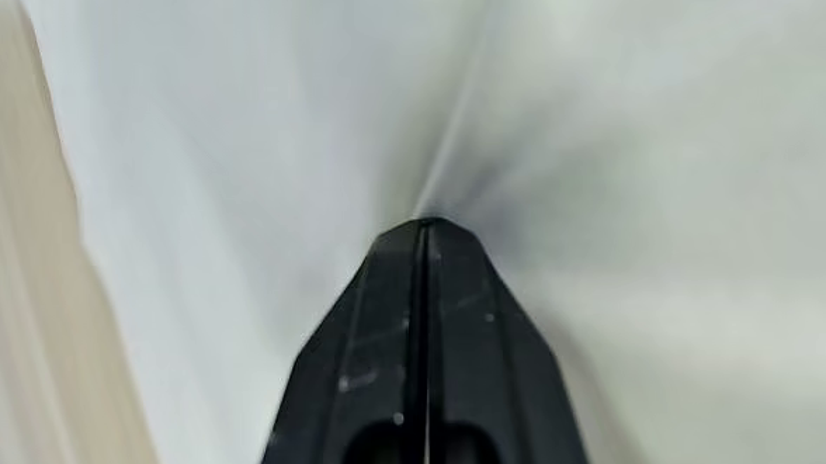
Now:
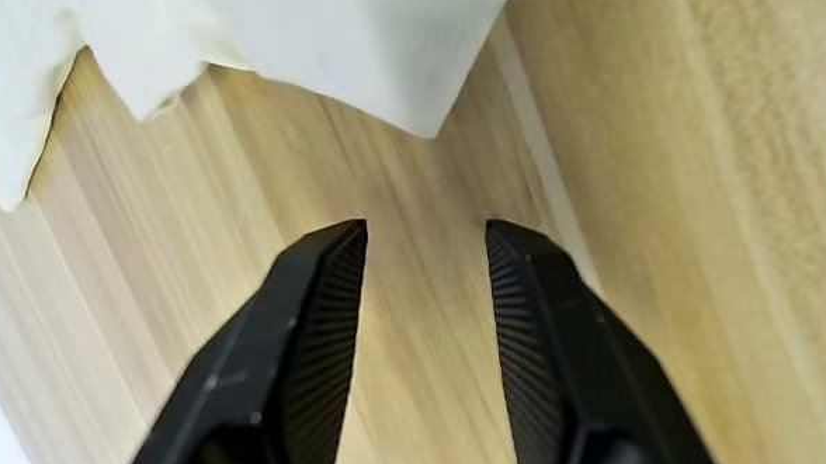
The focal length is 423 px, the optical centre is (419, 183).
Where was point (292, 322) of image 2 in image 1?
on the gripper
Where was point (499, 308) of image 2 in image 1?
on the gripper
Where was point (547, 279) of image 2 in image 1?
on the gripper
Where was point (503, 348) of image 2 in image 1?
on the gripper
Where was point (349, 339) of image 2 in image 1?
on the gripper
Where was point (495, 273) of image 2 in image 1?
on the gripper
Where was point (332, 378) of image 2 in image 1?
on the gripper
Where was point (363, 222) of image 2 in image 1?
on the gripper
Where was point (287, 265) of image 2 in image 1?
on the gripper
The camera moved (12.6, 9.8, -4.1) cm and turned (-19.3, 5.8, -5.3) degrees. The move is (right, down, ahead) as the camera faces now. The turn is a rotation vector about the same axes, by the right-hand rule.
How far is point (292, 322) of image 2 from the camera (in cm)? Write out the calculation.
Same point in image 1: it moves with the camera, so can't triangulate
Estimated depth ≈ 6.1 cm
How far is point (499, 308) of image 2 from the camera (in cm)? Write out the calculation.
Same point in image 1: it moves with the camera, so can't triangulate
Estimated depth ≈ 8.6 cm
